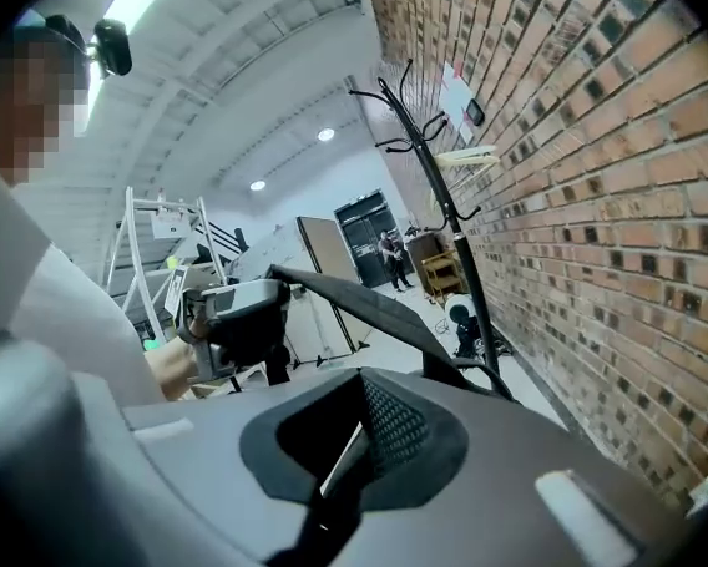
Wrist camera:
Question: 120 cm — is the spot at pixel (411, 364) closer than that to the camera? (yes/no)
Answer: No.

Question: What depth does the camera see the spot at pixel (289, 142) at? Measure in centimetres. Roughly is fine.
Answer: Around 484 cm.

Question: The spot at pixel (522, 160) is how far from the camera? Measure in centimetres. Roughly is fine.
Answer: Around 40 cm.

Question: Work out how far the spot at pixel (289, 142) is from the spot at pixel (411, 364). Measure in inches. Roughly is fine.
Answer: Around 257 in.

